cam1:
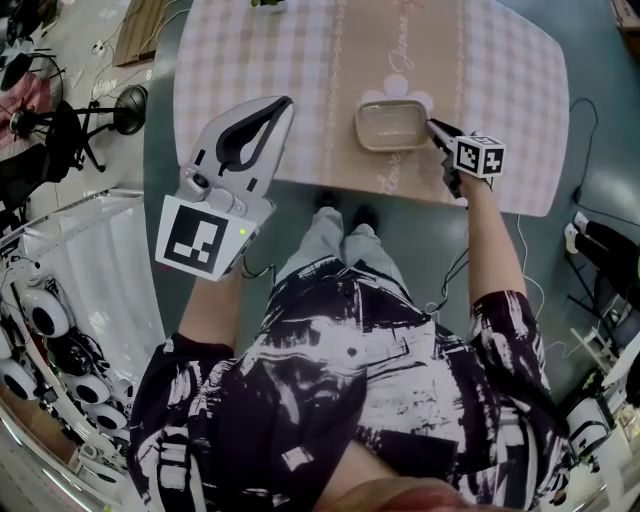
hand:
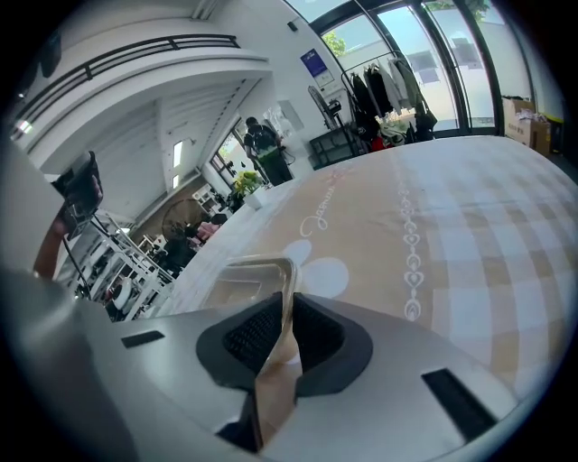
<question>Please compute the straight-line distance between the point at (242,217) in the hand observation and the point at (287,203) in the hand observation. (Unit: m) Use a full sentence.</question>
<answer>The point at (242,217) in the hand observation and the point at (287,203) in the hand observation sit about 0.29 m from each other.</answer>
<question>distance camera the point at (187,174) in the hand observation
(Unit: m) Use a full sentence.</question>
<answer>From the lens, the point at (187,174) in the hand observation is about 4.72 m away.</answer>
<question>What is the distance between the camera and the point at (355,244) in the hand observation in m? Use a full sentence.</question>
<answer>The distance between the lens and the point at (355,244) in the hand observation is 0.19 m.</answer>
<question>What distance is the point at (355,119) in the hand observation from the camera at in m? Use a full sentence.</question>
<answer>Along the camera's viewing axis, the point at (355,119) in the hand observation is 1.82 m out.</answer>
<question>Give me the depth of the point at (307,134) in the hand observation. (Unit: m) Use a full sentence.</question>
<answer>Seen from the camera, the point at (307,134) in the hand observation lies at a depth of 2.54 m.</answer>
